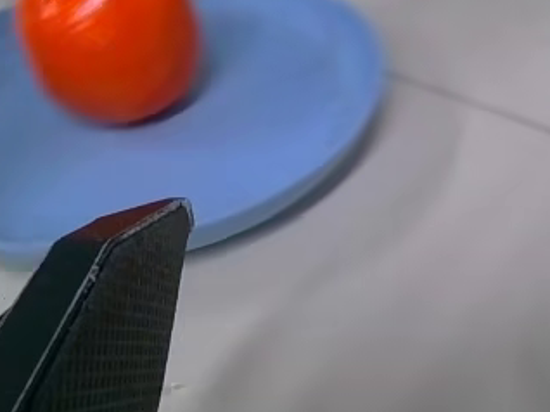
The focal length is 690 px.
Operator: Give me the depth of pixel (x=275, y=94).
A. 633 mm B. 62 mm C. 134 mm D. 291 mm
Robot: D.
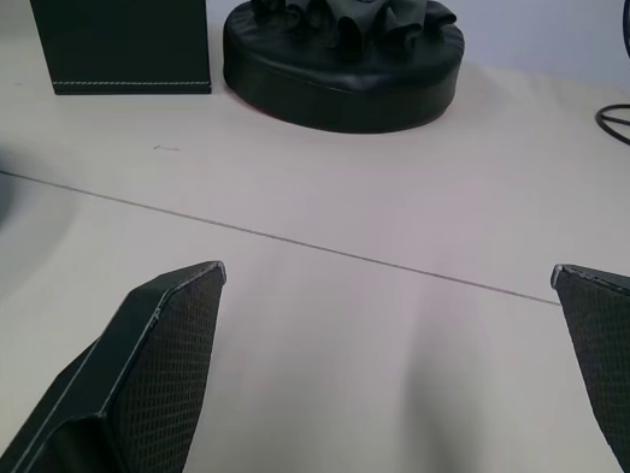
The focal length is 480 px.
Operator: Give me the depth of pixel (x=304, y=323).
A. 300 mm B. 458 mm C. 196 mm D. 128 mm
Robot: C.
